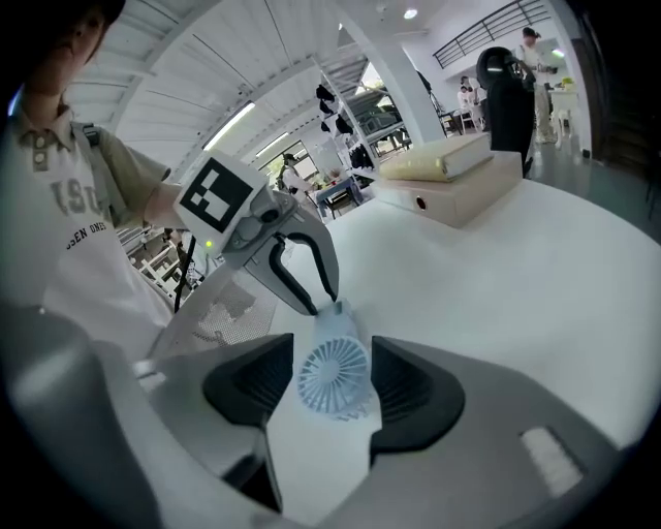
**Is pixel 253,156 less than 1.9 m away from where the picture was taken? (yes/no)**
no

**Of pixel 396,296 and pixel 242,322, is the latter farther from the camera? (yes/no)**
yes

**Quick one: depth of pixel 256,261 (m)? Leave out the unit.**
0.156

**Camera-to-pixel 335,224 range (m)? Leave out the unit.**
0.495

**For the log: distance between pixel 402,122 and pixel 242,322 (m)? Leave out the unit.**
1.872

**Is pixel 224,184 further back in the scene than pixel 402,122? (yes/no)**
no

